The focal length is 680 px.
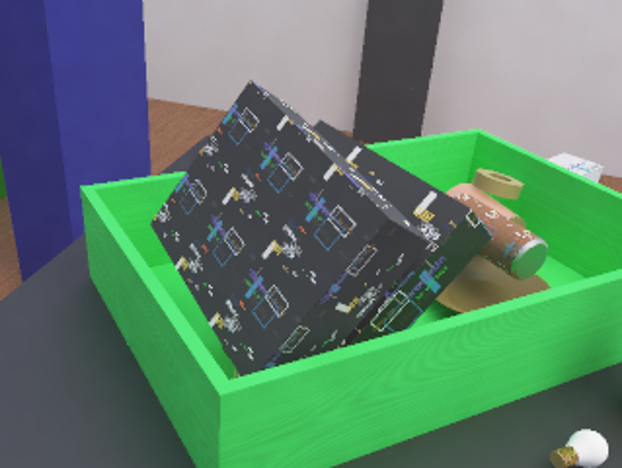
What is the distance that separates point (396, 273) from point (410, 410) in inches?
5.68

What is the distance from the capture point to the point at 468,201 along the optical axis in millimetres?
862

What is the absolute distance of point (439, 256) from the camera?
2.142ft

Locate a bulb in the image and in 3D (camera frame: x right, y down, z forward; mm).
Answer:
(582, 451), at (235, 190, 597)

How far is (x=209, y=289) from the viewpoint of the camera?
59.4 centimetres

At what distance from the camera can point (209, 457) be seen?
53.1cm

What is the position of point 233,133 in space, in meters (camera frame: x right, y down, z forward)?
(-0.073, -0.092, 0.638)

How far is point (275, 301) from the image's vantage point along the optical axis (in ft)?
1.768

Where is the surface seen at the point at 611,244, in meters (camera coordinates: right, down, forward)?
(0.372, 0.016, 0.883)

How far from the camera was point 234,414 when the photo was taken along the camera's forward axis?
496 millimetres

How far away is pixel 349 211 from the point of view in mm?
519

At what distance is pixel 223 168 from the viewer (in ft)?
2.074

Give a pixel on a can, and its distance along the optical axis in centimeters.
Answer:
(507,242), 79.5 centimeters
